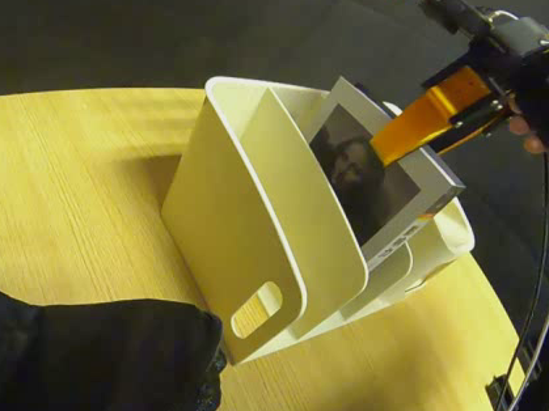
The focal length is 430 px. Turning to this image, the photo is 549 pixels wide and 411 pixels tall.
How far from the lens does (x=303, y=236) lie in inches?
16.81

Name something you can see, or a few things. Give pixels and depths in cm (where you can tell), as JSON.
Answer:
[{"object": "bookshelf", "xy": [261, 224], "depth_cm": 34.1}, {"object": "black cable", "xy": [532, 308]}, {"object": "book", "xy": [374, 177], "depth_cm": 44.5}]

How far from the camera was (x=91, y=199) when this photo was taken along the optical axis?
18.28 inches

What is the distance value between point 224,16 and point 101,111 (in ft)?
0.85

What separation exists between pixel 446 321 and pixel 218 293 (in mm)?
443

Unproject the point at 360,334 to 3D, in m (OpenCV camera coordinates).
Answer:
(0.123, 0.176, 0.522)

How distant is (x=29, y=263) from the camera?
36.6 cm

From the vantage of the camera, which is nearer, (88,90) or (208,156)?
(208,156)

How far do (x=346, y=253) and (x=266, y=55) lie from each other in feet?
1.56

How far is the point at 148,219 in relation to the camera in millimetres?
482

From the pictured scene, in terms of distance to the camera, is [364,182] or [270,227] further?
[364,182]

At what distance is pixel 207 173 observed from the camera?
400 millimetres

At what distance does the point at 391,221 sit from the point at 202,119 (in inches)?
8.61

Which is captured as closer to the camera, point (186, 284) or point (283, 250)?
point (283, 250)

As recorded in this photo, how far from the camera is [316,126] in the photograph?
0.49 meters

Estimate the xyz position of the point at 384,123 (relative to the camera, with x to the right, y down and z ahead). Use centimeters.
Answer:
(12.2, -9.8, 42.6)

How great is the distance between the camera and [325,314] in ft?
1.37

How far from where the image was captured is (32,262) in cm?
36.9
